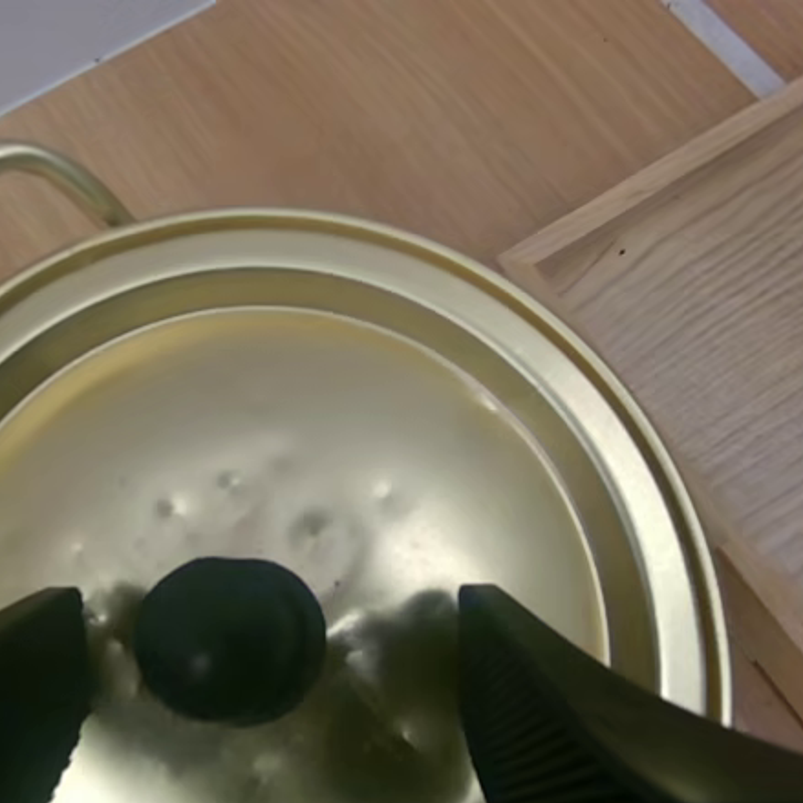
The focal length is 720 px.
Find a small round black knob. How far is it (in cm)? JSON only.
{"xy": [233, 637], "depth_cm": 10.1}
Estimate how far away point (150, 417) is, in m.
0.140
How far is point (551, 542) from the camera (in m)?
0.133
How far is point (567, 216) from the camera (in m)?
0.204
